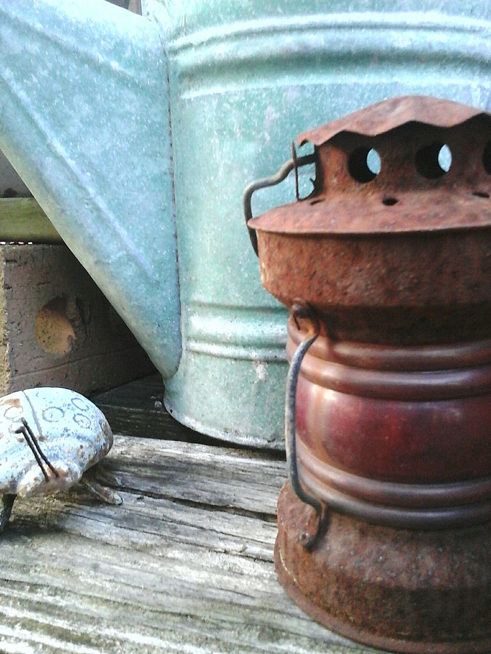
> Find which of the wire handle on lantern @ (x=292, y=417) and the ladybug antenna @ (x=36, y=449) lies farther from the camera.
the ladybug antenna
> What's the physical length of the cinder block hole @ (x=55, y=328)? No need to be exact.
4 centimetres
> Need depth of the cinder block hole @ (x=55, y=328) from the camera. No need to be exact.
57 centimetres
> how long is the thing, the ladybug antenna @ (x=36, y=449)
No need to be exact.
3 centimetres
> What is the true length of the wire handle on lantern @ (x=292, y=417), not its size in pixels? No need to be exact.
9 centimetres
